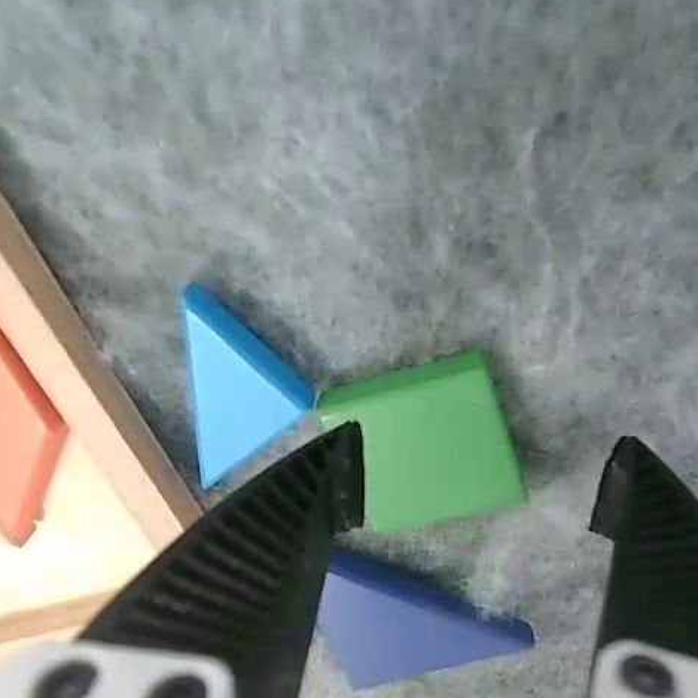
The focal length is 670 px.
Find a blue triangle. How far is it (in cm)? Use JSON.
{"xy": [249, 396], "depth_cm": 14.1}
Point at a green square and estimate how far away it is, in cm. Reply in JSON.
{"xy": [438, 448], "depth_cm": 14.5}
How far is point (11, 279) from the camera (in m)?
0.129
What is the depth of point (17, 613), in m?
0.177
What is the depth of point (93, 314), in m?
0.143
